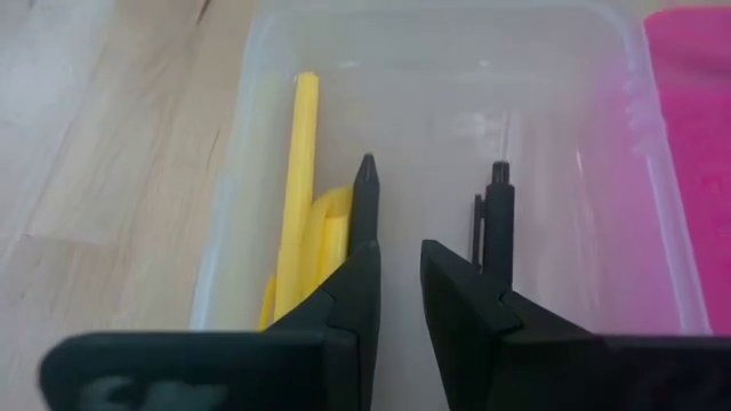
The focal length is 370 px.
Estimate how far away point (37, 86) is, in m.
0.169
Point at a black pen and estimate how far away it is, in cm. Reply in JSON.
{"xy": [498, 217], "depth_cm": 14.0}
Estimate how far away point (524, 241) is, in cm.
14.2
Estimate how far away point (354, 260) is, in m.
0.094
